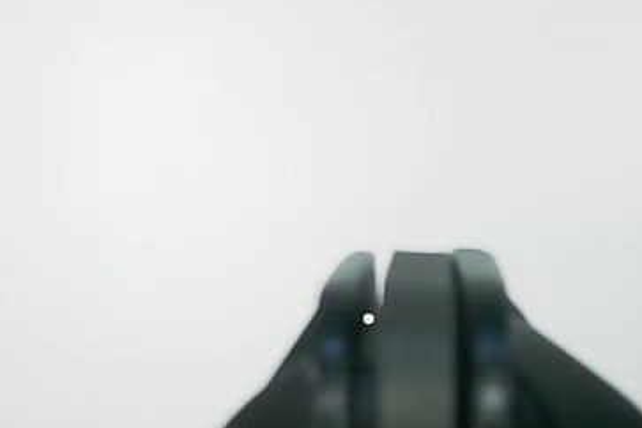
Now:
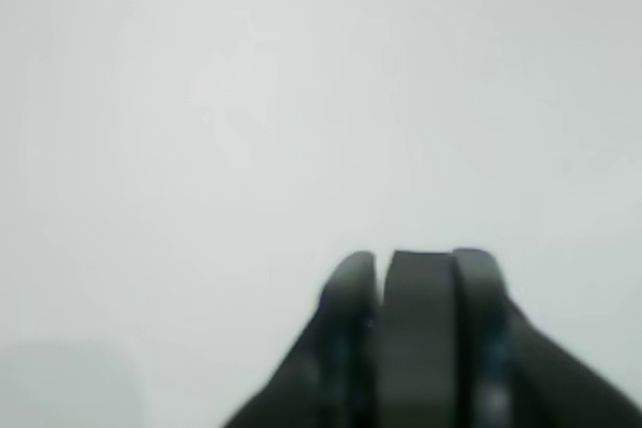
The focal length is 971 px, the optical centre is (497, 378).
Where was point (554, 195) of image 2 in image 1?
[283, 159]
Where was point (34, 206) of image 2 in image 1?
out of view
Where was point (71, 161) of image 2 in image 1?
out of view
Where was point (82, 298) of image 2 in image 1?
out of view
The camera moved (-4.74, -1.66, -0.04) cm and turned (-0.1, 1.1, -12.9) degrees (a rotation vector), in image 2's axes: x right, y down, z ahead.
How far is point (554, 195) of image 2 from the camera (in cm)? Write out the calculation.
Same point in image 1: (283, 159)
Lens distortion: small
Corrected for the turn = (283, 159) rotated by (0.1, -1.1, 12.9) degrees = (318, 112)
Disparity in x = 318 - 554 = -236 px
Pixels from centre = 318 - 497 = -179 px
Depth = (focal length * move right - pixels from centre * move ahead) / disparity = (971 * (-4.74) - (-179) * (-0.04)) / (-236) = (-4602.54 - 7.16) / (-236) = -4609.7 / (-236) = 19.5 cm
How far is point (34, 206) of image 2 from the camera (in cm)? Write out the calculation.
Same point in image 1: out of view, so can't triangulate
Estimated depth ~ 17.1 cm
